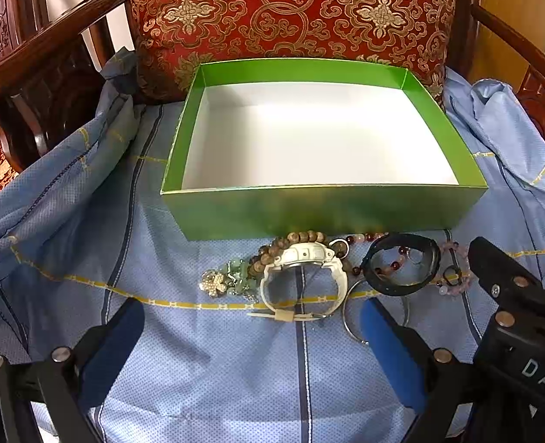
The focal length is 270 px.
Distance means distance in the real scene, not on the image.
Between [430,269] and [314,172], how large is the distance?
150 millimetres

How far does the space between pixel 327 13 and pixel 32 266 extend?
0.423 m

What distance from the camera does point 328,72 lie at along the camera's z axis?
29.2 centimetres

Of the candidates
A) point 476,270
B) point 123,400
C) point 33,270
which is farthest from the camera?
point 33,270

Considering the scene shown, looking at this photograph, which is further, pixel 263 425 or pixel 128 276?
pixel 128 276

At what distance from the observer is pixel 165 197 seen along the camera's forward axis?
0.573 ft

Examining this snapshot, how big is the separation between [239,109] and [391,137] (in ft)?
0.658

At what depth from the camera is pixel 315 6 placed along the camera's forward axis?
0.725 ft

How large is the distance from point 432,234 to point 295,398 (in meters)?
0.197

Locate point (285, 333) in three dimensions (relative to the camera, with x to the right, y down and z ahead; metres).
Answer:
(0.011, 0.084, 0.188)

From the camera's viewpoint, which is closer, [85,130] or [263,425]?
[263,425]

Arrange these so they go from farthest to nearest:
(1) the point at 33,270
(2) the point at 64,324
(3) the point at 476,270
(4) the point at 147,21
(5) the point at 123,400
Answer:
1. (4) the point at 147,21
2. (1) the point at 33,270
3. (2) the point at 64,324
4. (5) the point at 123,400
5. (3) the point at 476,270

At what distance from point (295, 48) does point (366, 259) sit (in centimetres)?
24.8

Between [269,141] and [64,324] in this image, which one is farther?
[269,141]

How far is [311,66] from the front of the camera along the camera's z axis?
28.5 centimetres

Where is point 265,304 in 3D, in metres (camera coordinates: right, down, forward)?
(-0.004, 0.059, 0.183)

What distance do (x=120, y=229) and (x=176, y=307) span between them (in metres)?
0.104

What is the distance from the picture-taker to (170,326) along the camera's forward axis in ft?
0.614

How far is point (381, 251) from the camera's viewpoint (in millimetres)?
227

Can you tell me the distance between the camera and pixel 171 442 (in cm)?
12.9

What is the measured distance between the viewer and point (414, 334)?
7.9 cm

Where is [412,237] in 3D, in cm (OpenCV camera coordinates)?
(12.4, 1.4, 21.3)

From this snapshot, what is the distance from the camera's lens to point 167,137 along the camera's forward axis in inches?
11.66
